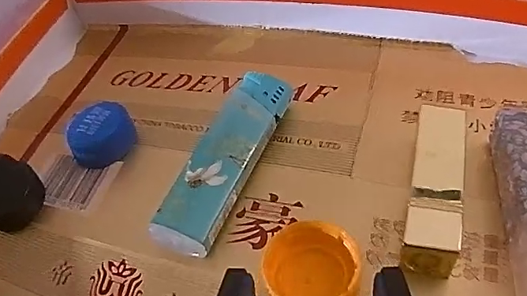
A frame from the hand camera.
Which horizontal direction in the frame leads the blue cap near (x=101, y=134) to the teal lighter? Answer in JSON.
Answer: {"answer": "right"}
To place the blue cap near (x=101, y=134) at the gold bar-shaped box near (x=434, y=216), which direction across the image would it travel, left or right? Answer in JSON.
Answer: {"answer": "right"}
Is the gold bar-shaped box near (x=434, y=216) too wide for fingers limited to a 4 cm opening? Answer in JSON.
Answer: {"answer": false}
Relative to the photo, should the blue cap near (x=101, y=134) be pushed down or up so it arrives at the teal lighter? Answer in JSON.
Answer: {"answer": "down"}
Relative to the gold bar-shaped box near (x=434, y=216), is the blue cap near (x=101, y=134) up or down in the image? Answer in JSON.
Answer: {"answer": "up"}
